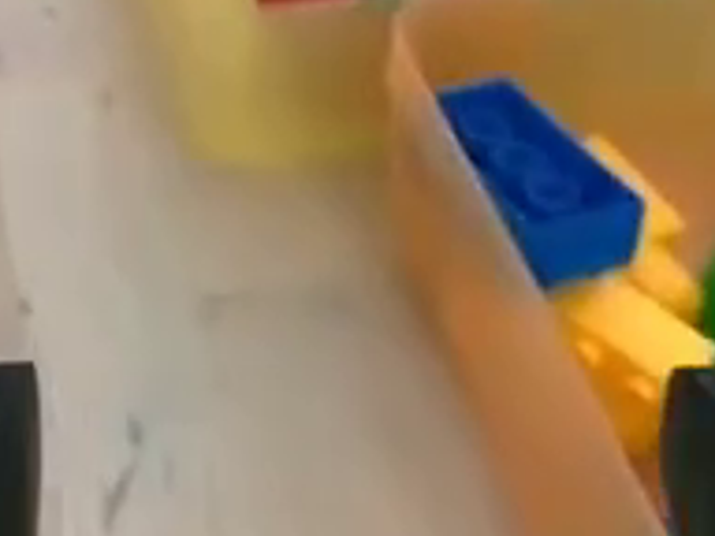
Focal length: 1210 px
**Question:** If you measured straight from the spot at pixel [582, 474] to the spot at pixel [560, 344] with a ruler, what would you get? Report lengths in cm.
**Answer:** 2.7

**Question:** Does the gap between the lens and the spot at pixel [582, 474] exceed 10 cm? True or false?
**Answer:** True.

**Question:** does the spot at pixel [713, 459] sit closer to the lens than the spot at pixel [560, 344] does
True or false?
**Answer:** True.

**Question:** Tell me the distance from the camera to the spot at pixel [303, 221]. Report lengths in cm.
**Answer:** 35.1

